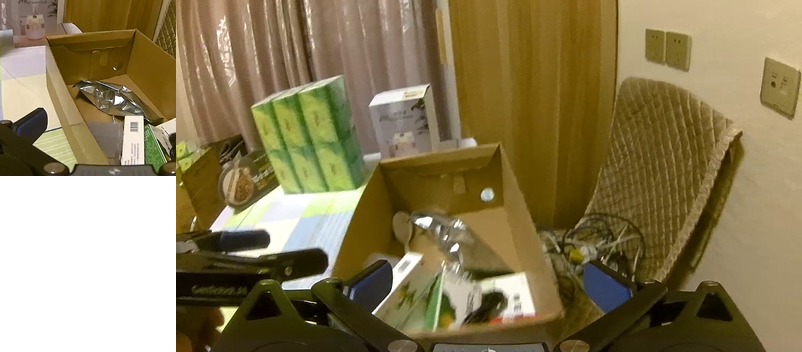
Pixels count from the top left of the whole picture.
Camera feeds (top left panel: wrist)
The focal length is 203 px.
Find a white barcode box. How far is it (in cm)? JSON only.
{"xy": [133, 140], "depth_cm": 23.8}
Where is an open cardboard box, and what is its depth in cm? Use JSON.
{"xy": [172, 75], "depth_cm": 38.0}
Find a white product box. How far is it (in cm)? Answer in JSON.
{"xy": [35, 10], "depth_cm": 51.9}
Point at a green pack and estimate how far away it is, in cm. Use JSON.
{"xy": [153, 146], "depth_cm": 26.9}
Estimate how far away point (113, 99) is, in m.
0.382
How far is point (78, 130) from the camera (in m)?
0.234
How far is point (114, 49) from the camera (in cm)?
46.0
